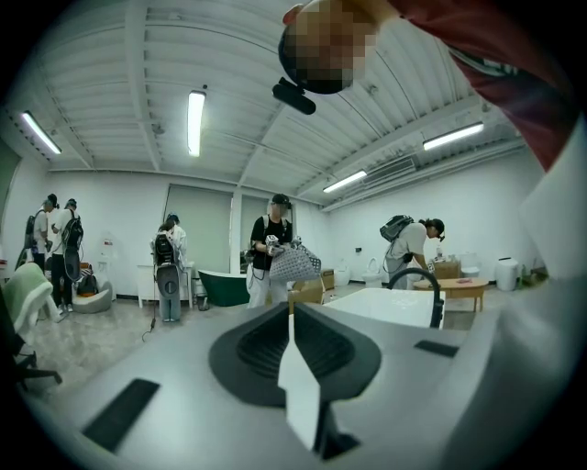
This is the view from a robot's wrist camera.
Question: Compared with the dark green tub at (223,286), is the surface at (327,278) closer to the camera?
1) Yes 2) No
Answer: 2

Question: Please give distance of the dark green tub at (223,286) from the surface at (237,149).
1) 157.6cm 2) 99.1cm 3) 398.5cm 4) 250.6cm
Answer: 4

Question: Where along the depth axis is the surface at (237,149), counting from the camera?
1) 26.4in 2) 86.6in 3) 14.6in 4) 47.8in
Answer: 2

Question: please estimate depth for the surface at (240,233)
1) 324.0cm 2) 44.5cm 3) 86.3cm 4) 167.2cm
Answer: 1

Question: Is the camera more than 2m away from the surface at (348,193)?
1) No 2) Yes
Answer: 2

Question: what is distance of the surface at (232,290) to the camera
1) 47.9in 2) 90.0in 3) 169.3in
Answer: 2

